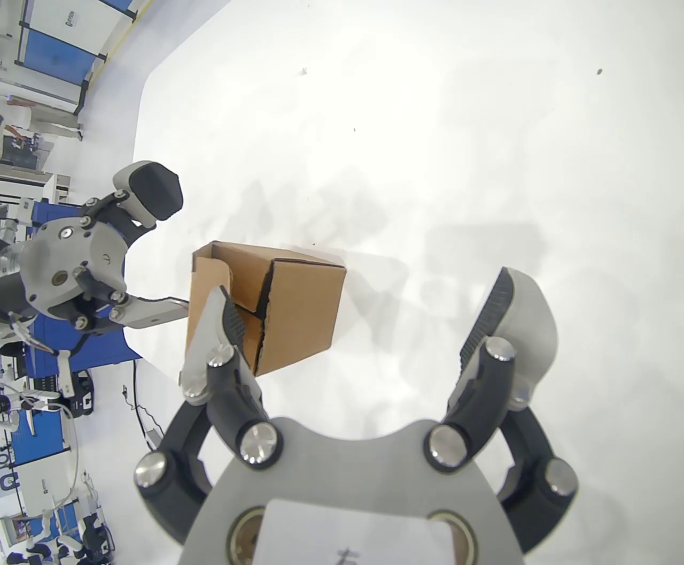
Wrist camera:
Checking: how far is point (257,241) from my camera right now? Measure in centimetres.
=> 29.5 centimetres
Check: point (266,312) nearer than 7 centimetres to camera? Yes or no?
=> No
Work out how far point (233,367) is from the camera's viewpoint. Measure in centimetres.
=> 7.9 centimetres
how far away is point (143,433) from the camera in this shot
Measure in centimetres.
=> 224.6 centimetres
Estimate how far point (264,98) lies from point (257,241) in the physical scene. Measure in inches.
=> 6.8 inches
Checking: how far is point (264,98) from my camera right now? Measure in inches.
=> 11.8 inches
